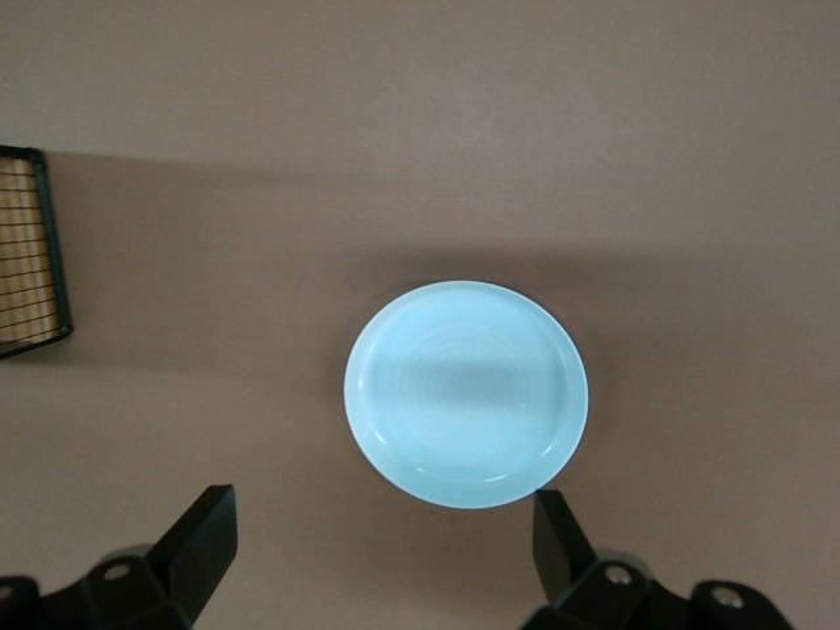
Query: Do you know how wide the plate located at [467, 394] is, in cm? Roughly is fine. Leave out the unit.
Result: 19
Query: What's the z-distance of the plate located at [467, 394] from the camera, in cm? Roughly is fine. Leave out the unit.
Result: 40
